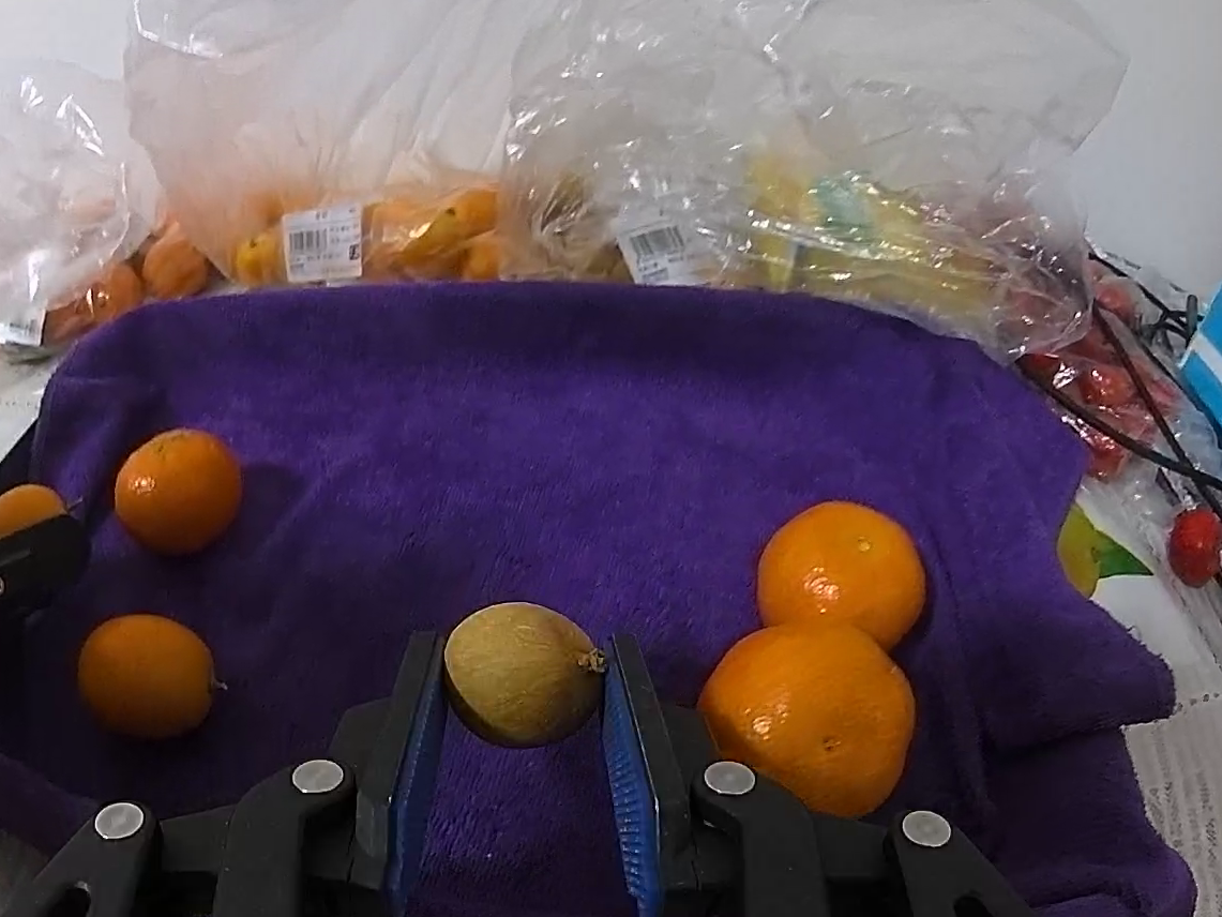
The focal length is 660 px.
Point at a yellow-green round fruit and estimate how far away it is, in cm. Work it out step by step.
Pixel: (522, 671)
Edge pixels: (442, 675), (604, 675)
Size in pixels = 604 - 442 = 162 px
Physical size ≈ 2.7 cm
Distance = focal length × physical size / size in pixels = 660 × 2.7 / 162 = 11.0 cm
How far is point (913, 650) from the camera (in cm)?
14.1
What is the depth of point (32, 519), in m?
0.148
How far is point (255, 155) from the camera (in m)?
0.247
